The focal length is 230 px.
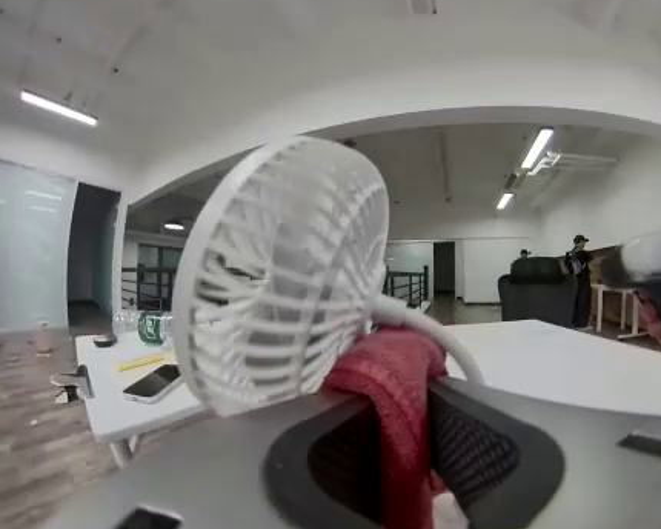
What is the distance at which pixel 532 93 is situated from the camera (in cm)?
95.4

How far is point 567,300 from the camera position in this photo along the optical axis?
2.810ft

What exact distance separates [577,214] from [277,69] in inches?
212.29

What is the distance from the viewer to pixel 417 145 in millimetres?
3659

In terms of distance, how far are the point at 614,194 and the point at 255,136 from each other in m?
4.95

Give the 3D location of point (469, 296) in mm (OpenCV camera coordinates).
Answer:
(3051, 736, 4478)

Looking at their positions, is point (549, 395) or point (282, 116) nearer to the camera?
point (549, 395)

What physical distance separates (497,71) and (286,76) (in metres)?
1.97

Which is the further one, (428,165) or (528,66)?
(428,165)

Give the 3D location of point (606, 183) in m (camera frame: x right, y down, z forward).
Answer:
(4.191, -1.342, 1.829)

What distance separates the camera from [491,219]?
168.26 inches

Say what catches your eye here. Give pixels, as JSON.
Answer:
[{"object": "cloth", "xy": [389, 395]}]

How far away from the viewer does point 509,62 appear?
3.370 ft

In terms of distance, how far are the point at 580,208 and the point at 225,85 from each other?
6.07m

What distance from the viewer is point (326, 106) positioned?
1769mm

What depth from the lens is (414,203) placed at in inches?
203.82

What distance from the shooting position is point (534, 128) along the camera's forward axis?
2.36 meters

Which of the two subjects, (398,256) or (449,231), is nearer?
(449,231)
